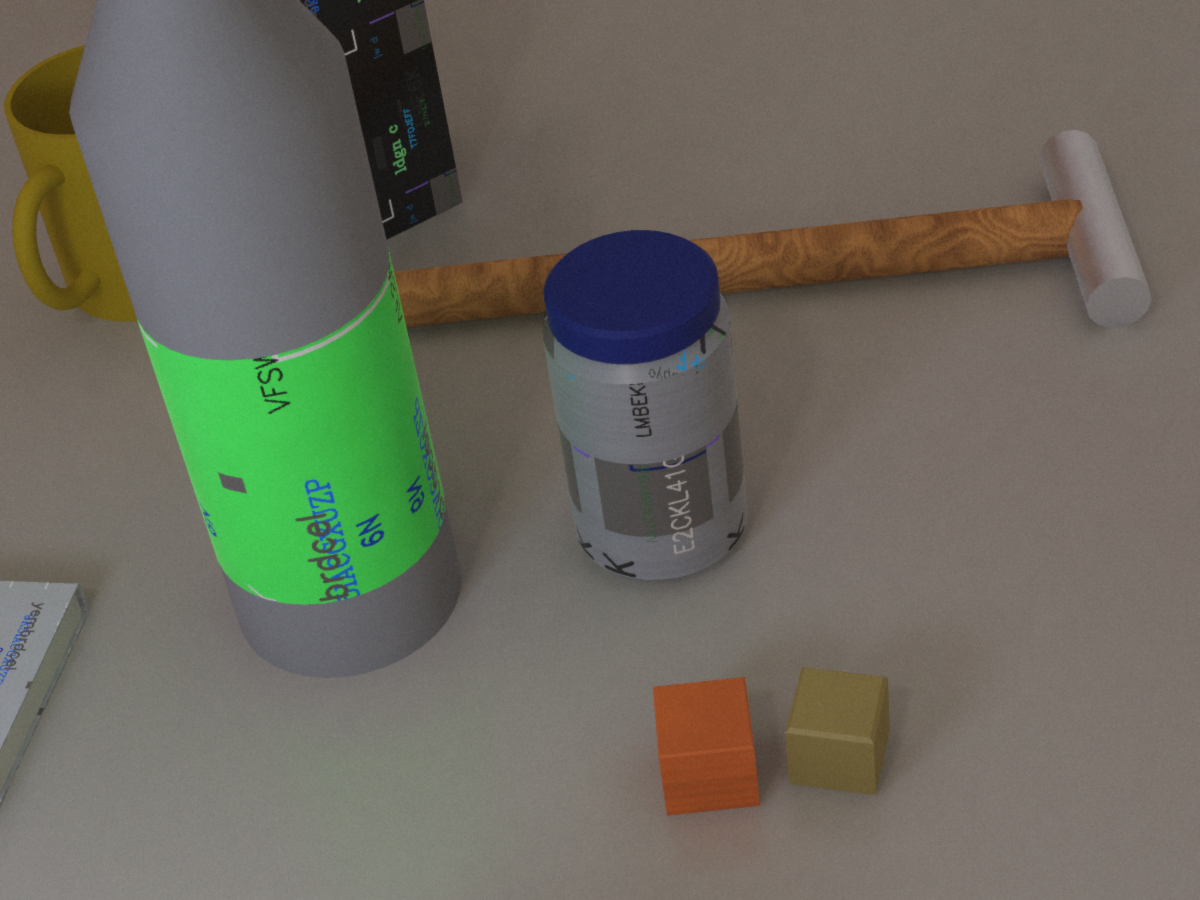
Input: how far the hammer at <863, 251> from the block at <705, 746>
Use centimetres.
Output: Approx. 29.1 centimetres.
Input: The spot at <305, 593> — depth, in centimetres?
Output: Approx. 75.1 centimetres.
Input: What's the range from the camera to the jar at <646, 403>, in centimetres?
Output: Approx. 73.2 centimetres.
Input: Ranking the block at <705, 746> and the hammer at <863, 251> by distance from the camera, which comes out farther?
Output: The hammer.
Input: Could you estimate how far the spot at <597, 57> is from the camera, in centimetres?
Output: Approx. 108.6 centimetres.
